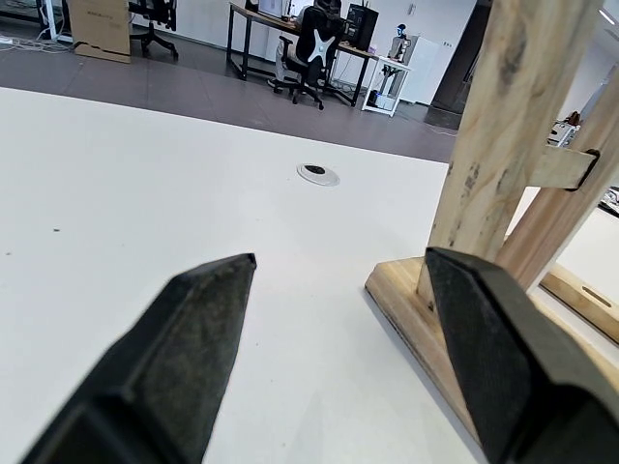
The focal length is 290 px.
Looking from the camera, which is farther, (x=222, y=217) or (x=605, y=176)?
(x=222, y=217)

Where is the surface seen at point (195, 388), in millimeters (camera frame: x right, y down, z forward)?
(-28, 30, 62)

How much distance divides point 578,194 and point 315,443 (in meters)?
0.229

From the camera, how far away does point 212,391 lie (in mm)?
70

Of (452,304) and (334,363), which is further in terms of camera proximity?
(334,363)

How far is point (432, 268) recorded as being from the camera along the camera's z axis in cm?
9.5

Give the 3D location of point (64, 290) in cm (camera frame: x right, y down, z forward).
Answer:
(-15.6, 2.6, 17.4)

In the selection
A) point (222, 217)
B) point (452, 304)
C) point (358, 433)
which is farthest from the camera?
point (222, 217)

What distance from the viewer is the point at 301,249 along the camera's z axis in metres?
0.274

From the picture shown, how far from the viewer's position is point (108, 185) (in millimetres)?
262

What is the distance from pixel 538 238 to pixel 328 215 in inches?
7.94

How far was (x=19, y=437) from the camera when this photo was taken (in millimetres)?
118

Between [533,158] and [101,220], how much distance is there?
0.932ft

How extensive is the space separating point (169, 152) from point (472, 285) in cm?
36.7

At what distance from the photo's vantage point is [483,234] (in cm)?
14.4

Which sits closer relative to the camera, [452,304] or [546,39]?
[452,304]

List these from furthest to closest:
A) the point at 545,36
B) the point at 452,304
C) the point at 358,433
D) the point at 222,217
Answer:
the point at 222,217 → the point at 358,433 → the point at 545,36 → the point at 452,304

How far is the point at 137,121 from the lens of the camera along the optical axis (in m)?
0.374

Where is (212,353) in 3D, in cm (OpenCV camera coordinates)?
(-2.7, 2.5, 7.0)

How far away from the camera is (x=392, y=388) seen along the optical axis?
0.191 m

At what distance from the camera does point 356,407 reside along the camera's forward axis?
17.3cm

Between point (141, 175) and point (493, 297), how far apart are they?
32.3cm

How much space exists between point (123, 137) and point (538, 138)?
0.390 m
